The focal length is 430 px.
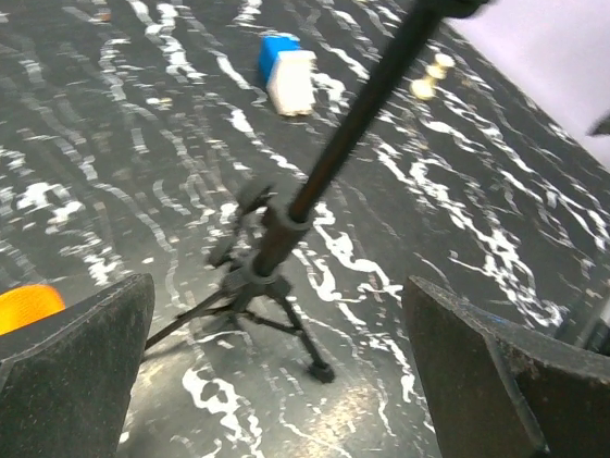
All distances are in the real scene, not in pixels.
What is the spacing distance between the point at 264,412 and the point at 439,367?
8.74 inches

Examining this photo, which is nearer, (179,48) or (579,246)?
(179,48)

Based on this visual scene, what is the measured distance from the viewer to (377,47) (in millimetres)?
543

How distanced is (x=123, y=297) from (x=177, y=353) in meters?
0.202

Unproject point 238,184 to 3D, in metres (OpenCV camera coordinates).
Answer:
(-0.061, -0.040, 0.387)

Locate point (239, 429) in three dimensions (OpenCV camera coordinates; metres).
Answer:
(-0.046, 0.141, 0.296)

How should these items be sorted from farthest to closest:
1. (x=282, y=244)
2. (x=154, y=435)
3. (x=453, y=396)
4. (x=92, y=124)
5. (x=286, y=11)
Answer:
(x=286, y=11) > (x=92, y=124) > (x=154, y=435) > (x=282, y=244) > (x=453, y=396)

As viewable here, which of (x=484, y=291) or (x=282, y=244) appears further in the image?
(x=484, y=291)

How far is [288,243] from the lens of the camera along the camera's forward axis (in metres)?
0.202

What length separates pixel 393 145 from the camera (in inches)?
18.64

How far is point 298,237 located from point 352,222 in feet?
0.708

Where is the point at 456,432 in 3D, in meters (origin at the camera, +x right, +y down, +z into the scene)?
(0.038, 0.051, 0.107)

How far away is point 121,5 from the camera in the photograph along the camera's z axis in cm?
43.8

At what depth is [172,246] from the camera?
340mm

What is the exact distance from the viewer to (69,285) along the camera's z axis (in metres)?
0.301

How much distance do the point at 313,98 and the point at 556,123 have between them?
35.5 cm

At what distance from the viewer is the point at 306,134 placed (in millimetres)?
440

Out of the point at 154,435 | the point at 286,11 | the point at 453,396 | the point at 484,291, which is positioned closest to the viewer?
the point at 453,396

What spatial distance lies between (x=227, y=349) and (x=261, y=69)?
0.300 m

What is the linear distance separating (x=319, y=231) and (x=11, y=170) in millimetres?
259

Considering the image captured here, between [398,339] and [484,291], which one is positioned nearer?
[398,339]

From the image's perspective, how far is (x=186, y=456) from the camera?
0.910 feet

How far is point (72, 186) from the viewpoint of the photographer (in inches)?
13.17
